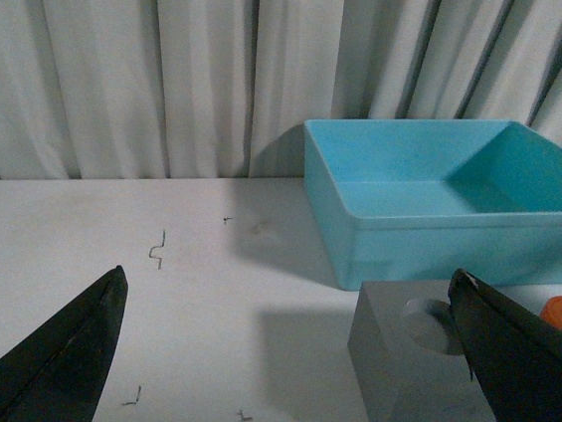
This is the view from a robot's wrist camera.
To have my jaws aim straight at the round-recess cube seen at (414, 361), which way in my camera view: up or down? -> Down
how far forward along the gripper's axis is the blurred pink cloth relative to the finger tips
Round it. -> I don't see the blurred pink cloth anywhere in the frame.
